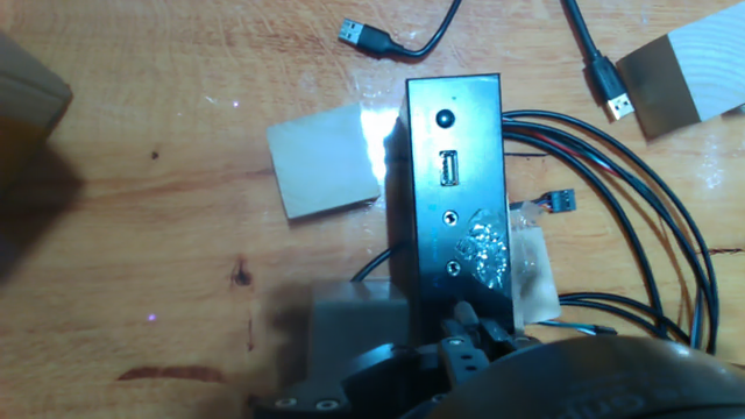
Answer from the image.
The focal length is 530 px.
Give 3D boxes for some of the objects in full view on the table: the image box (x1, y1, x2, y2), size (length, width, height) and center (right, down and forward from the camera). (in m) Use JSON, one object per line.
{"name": "black metal box", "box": [386, 74, 513, 343], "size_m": [0.115, 0.047, 0.083], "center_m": [0.035, 0.000, 0.273]}

